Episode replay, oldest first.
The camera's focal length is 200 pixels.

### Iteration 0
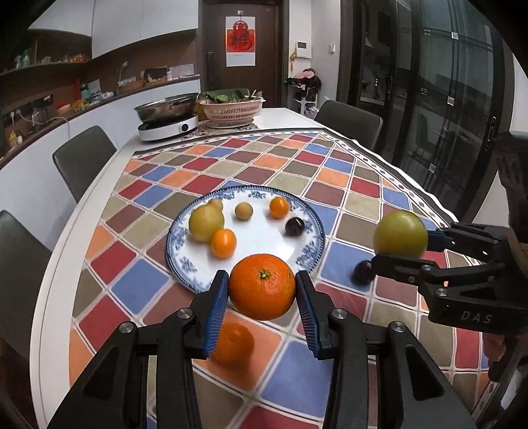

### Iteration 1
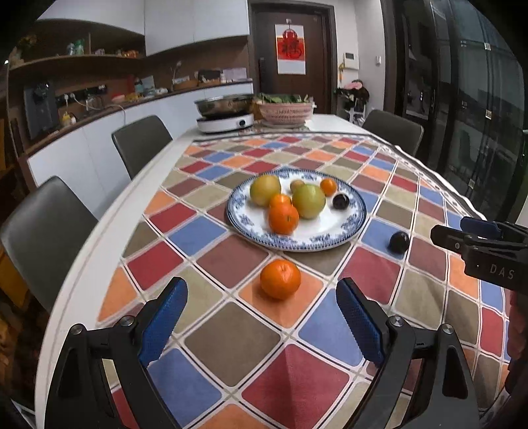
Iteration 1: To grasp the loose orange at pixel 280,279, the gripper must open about 40 millimetres.
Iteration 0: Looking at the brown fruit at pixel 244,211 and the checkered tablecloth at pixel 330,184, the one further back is the checkered tablecloth.
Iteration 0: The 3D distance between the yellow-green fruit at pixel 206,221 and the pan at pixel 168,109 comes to 566 millimetres.
